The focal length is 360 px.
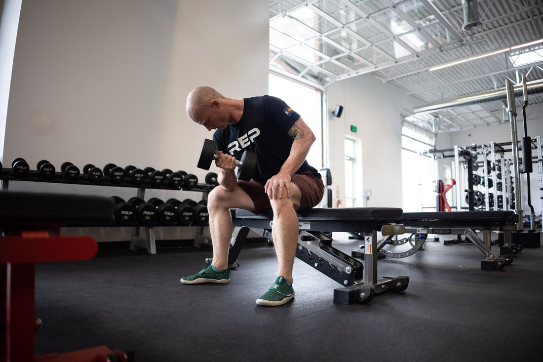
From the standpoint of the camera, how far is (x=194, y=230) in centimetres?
445

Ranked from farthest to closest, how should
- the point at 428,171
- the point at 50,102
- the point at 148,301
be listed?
the point at 428,171
the point at 50,102
the point at 148,301

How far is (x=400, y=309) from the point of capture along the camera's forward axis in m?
1.41

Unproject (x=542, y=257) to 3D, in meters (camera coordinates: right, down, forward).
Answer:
(2.52, 0.71, 3.34)

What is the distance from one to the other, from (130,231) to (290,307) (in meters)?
2.94

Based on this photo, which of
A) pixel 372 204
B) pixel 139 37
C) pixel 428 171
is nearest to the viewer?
pixel 139 37

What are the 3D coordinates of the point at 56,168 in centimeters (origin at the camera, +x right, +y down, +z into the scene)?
(-207, -12, 345)

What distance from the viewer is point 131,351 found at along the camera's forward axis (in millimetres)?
780

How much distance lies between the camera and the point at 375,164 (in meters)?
9.15

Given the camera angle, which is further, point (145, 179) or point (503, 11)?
point (503, 11)

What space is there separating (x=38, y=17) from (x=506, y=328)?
422 cm

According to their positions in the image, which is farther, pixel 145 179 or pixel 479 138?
pixel 479 138

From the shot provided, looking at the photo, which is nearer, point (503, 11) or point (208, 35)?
point (208, 35)

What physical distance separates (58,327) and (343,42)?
23.0 ft

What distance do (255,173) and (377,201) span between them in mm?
7595

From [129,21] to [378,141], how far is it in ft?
22.8

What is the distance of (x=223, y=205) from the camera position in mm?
1872

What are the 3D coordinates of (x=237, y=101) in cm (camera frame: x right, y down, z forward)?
(-17, -40, 183)

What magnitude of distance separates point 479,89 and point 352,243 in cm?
745

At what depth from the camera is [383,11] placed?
237 inches

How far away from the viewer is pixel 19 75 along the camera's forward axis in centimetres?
328

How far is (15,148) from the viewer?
127 inches

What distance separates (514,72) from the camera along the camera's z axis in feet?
28.3
